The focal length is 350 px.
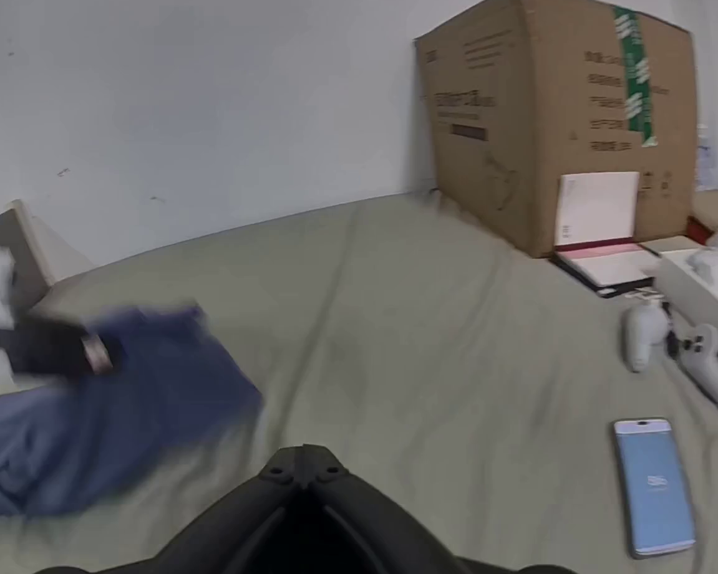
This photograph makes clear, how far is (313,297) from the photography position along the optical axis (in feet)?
2.02

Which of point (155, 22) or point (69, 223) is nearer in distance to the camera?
point (155, 22)

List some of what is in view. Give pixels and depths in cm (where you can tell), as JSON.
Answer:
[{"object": "phone", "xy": [651, 486]}, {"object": "cardboard box", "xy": [556, 112], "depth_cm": 51.9}]

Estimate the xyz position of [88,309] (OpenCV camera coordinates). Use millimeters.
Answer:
(-703, 52, 739)

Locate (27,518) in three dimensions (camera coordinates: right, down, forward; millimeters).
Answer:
(-384, 280, 226)

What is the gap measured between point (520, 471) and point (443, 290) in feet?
1.11

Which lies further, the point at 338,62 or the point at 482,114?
the point at 338,62

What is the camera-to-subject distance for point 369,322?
1.722 feet

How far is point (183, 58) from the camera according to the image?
2.767 feet

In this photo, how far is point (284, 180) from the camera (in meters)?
1.09

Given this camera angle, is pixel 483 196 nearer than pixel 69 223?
Yes

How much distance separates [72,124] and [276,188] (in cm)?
76.1

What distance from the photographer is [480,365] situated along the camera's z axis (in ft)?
1.36

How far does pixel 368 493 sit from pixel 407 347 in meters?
0.39

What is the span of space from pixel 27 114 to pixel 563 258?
5.344ft

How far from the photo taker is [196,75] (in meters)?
0.88

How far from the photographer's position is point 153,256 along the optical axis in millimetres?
1011

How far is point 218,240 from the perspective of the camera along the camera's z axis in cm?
101.5
